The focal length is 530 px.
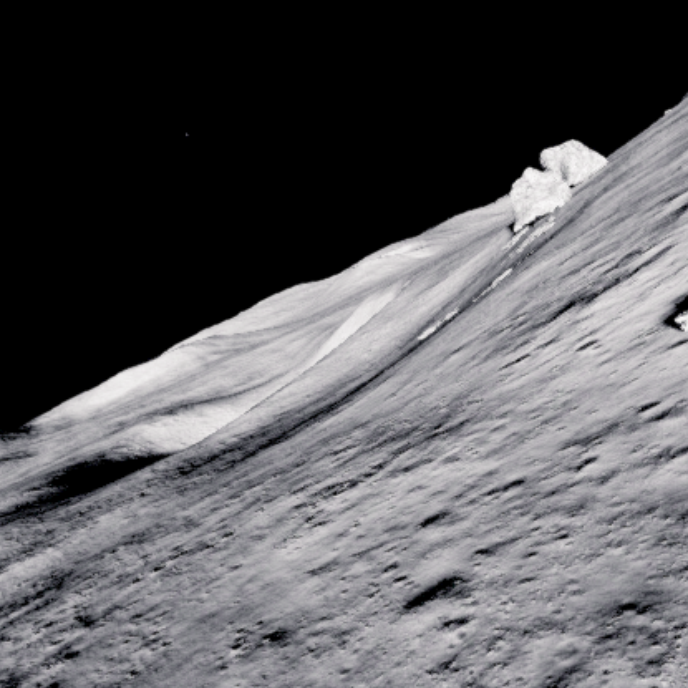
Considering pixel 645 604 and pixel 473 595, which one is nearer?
pixel 645 604

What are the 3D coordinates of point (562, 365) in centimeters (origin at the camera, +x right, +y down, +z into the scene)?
(770, 80, 1803)

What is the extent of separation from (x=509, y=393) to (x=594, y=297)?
6.73 meters

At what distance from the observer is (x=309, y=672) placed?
1093cm

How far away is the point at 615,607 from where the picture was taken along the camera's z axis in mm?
7843

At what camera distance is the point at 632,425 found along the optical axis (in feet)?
40.3

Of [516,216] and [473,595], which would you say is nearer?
[473,595]

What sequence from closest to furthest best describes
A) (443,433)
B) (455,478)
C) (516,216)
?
(455,478) → (443,433) → (516,216)

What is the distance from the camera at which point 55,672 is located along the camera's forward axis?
1890cm

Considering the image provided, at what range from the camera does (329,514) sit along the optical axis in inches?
740

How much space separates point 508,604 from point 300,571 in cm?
809

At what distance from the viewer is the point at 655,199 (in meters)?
29.1

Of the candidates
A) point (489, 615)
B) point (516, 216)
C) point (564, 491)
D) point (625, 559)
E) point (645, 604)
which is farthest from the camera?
point (516, 216)

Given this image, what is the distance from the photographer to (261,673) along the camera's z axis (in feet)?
39.0

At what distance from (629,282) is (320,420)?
78.8 feet

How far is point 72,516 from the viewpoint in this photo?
60.7m

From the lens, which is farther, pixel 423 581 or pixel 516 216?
pixel 516 216

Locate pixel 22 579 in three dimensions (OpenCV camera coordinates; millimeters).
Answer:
(-25091, 18650, 42444)

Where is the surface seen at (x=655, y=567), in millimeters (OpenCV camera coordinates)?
(5117, 3677, 8088)

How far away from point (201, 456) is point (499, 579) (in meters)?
55.5

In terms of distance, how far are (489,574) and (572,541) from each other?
1815 millimetres

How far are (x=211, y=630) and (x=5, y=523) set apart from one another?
3050 inches

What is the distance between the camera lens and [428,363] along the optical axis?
30805mm
